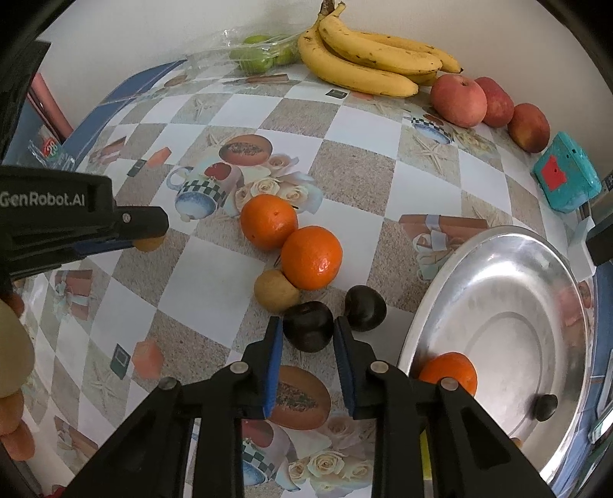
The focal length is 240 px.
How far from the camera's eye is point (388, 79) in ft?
0.628

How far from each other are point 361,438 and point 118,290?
0.211 meters

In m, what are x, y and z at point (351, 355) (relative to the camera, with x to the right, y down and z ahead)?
(0.018, 0.036, 0.087)

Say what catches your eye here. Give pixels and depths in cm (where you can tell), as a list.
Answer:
- steel plate (499, 269): 13.7 cm
- dark plum (545, 406)
- teal box (567, 178)
- small tan fruit (276, 291): 12.7 cm

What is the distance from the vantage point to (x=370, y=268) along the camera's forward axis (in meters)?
0.149

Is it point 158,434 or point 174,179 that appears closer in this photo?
point 158,434

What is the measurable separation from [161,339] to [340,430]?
133 millimetres

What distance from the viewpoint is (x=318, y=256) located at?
122 millimetres

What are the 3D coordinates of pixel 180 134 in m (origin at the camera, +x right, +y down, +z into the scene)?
(-0.139, -0.144, 0.206)

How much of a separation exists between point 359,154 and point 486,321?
168 mm

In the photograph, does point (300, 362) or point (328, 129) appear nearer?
point (300, 362)

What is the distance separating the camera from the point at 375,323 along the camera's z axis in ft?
0.407

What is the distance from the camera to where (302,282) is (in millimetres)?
126

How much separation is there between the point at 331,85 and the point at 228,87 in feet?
0.436

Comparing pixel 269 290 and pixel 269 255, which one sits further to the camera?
pixel 269 255

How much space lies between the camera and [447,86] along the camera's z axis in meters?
0.169

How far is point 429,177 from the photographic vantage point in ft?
0.565

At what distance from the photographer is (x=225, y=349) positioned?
13.5cm
